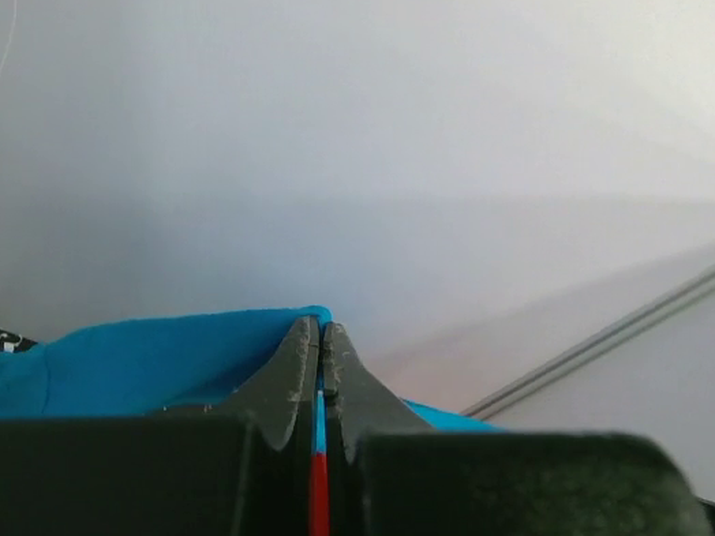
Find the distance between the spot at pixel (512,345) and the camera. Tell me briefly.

Close to 97.3 centimetres.

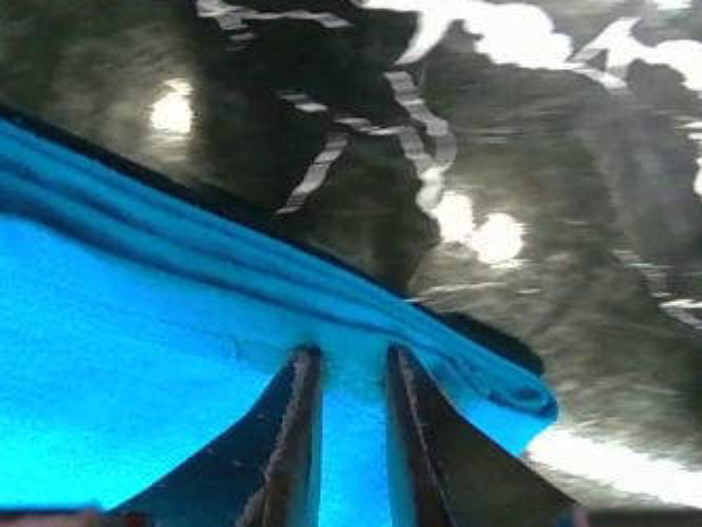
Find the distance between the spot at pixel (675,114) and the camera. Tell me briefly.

Close to 12.8 centimetres.

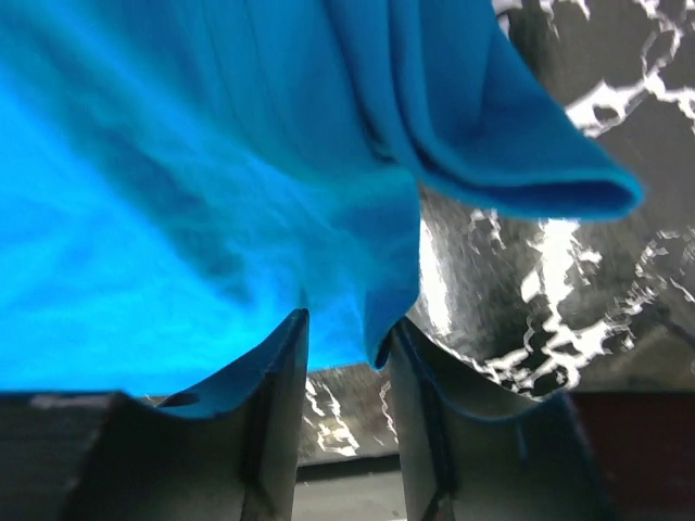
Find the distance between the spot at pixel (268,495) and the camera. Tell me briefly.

Close to 8.2 centimetres.

